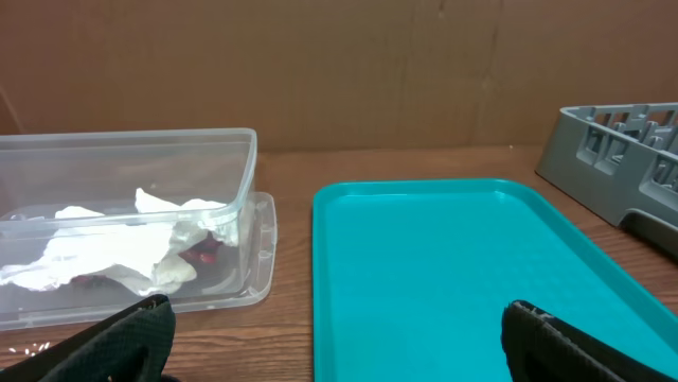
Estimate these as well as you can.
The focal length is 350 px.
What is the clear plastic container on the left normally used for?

It is normally used for storing things.

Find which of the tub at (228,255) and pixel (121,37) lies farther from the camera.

pixel (121,37)

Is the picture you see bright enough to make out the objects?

Yes, it's well lit

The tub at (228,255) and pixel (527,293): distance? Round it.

roughly 11 inches

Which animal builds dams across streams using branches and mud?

The beaver

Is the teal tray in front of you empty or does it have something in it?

The teal tray is empty.

